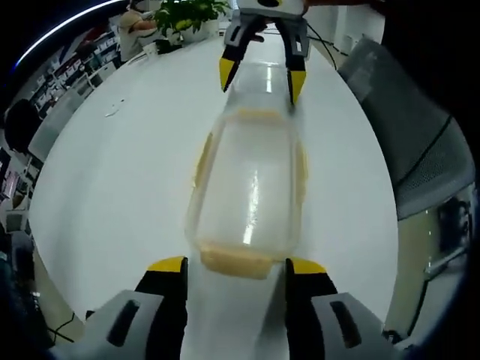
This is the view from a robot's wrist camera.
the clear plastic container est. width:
12.6 cm
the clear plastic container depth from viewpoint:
15.7 cm
